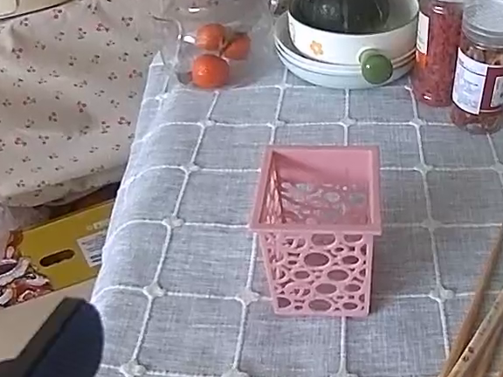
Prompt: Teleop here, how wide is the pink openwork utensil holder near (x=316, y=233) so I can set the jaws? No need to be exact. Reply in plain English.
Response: The breadth of the pink openwork utensil holder near (x=316, y=233) is about 73 millimeters.

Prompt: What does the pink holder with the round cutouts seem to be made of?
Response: It seems to be made of plastic.

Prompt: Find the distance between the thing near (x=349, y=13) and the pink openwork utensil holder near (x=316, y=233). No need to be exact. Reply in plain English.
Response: As the crow flies, the thing near (x=349, y=13) to the pink openwork utensil holder near (x=316, y=233) is 320 millimeters.

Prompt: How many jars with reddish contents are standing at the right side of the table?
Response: There are two jars with reddish contents.

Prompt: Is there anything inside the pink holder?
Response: No, it looks empty.

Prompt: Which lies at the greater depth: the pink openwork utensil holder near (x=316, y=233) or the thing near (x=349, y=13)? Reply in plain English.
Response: Comparing the pink openwork utensil holder near (x=316, y=233) with the thing near (x=349, y=13), the object at greater depth is the thing near (x=349, y=13).

